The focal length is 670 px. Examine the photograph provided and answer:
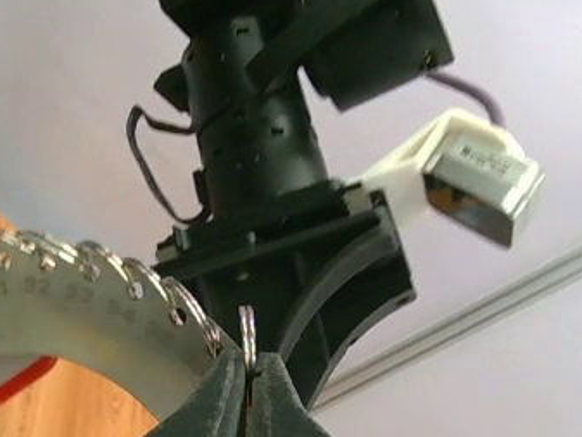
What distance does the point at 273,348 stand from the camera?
248mm

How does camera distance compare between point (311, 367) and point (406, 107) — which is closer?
point (311, 367)

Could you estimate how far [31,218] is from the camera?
0.878 meters

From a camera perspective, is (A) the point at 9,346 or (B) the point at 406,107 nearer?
(A) the point at 9,346

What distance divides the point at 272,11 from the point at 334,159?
575 millimetres

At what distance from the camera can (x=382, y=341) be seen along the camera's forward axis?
107.9cm

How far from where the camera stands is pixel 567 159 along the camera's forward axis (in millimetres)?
921

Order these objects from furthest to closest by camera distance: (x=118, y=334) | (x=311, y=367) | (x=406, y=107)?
(x=406, y=107)
(x=311, y=367)
(x=118, y=334)

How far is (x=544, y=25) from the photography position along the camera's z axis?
0.810 m

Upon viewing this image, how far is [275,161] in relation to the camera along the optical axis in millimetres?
294

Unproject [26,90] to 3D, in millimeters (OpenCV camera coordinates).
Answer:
(-310, -149, 796)

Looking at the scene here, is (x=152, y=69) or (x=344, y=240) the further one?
(x=152, y=69)

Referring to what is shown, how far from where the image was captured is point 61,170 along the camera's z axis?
85.1 cm

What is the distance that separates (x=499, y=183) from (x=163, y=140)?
25.22 inches

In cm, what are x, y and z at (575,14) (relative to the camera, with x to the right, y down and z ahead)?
(33.1, -23.5, 80.7)

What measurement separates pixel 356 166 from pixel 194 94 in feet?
1.966

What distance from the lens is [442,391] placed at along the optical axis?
1.000 m

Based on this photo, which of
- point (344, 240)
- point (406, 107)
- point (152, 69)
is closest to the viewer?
point (344, 240)

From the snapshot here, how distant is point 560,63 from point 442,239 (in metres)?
0.284

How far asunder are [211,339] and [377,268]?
16.9cm

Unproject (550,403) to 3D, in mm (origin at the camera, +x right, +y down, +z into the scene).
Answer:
(350, 250, 891)

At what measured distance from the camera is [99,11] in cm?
76.2

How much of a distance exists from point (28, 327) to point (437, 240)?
0.884 metres
